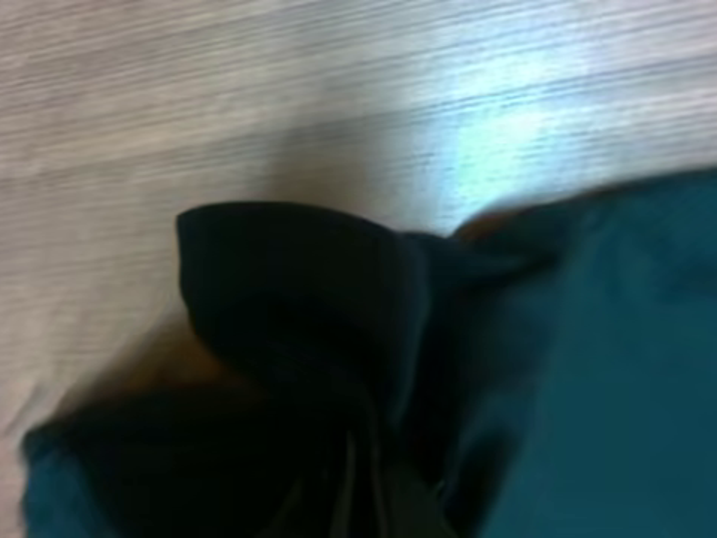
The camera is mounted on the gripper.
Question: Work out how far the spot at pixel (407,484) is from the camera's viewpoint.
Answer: 6.6 centimetres

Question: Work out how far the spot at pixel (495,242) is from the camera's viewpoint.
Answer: 18.8 centimetres

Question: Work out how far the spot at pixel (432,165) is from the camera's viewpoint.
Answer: 18.8 centimetres

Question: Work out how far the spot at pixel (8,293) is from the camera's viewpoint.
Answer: 21.1 centimetres

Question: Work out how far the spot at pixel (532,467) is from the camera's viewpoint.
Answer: 19.9 centimetres

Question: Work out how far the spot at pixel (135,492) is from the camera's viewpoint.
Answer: 21.6 centimetres

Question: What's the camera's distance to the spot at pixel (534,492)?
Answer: 20.1 centimetres

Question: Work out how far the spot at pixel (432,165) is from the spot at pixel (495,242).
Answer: 3.9 centimetres

